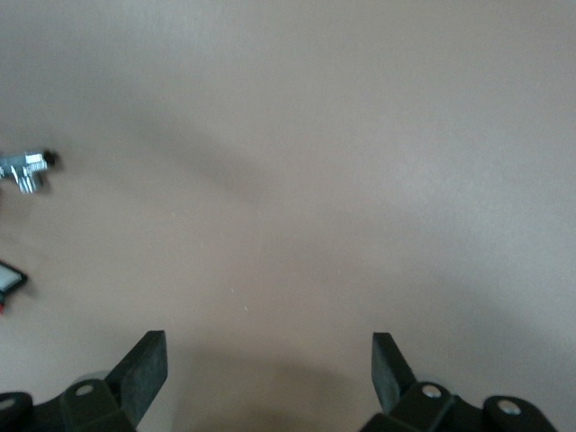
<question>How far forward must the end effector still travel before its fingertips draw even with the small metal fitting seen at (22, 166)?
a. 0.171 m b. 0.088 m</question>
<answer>a</answer>
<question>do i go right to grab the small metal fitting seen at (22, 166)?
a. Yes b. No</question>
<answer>b</answer>
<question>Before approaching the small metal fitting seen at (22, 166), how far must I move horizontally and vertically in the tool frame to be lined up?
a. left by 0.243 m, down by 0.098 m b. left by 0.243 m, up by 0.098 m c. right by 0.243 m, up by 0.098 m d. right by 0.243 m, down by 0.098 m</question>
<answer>b</answer>
